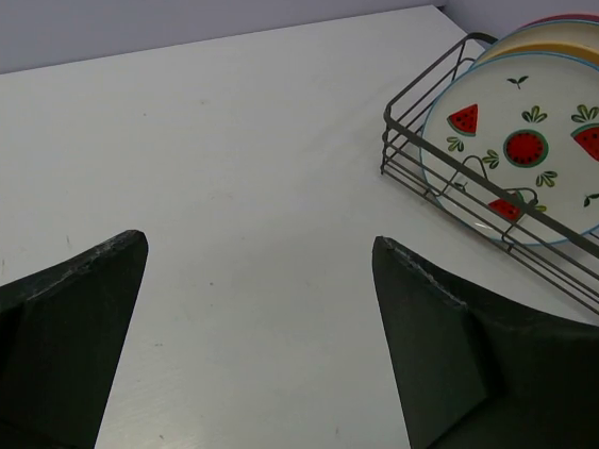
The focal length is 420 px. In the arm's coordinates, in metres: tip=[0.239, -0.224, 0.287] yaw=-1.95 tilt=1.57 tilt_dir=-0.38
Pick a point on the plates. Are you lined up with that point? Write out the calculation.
Plates: pixel (529, 146)
Spot straight below the gripper: (227, 415)
Offset right in the picture ≈ 0.290 m
Offset up in the picture ≈ 0.237 m
Picture right, in the arm's axes = (cos(yaw), sin(yaw)) = (cos(-1.95), sin(-1.95)) = (-0.370, -0.929)
Picture up, in the arm's axes = (-sin(yaw), cos(yaw)) = (0.929, -0.370)
Move = offset right × picture right + offset up × picture up = 0.290 × (-0.370, -0.929) + 0.237 × (0.929, -0.370) = (0.113, -0.357) m
Target = tip + move = (0.239, -0.224) + (0.113, -0.357) = (0.352, -0.581) m
Distance to move = √(0.113² + (-0.357)²) = 0.374 m
Lined up (within 0.02 m)? 0.374 ≥ 0.02, so no
